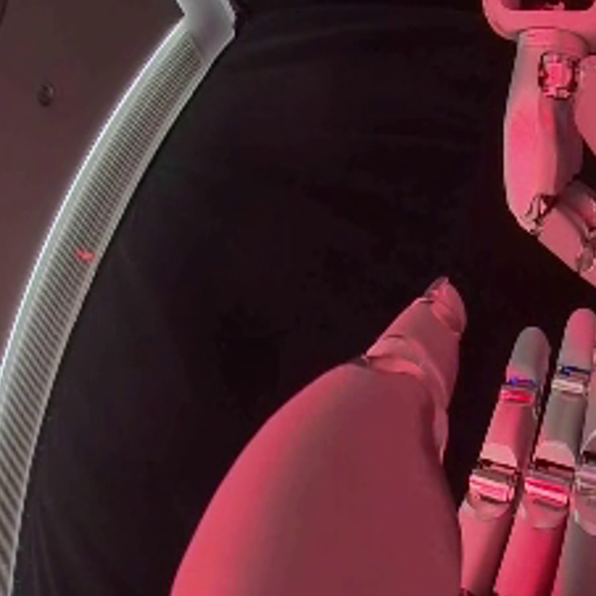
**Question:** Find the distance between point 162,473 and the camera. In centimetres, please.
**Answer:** 78.9 cm

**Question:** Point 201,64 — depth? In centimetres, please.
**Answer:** 136.9 cm

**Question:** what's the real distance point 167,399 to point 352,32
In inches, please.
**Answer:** 37.1 in

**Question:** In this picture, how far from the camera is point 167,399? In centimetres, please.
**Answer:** 84.7 cm

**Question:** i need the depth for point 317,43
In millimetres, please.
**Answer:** 1068 mm

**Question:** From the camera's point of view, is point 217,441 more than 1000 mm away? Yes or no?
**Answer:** No

